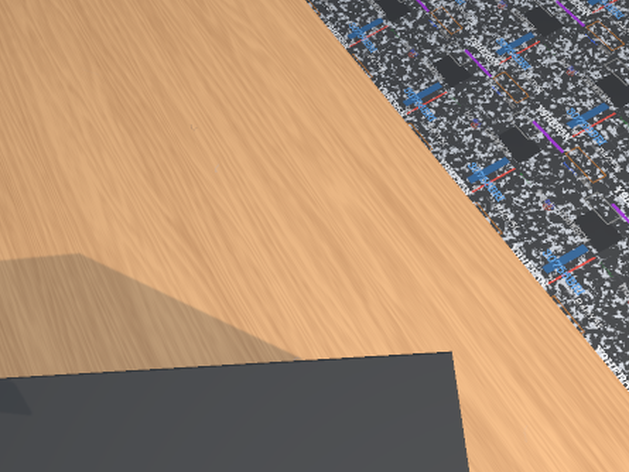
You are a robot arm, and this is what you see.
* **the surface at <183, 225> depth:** 33.1 centimeters
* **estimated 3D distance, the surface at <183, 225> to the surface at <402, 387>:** 16.3 centimeters
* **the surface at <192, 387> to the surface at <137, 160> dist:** 17.5 centimeters
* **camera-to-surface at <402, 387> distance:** 20.0 centimeters
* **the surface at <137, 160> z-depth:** 35.0 centimeters
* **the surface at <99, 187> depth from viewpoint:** 34.5 centimeters
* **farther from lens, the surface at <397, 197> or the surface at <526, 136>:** The surface at <526, 136>
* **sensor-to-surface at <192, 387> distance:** 20.5 centimeters
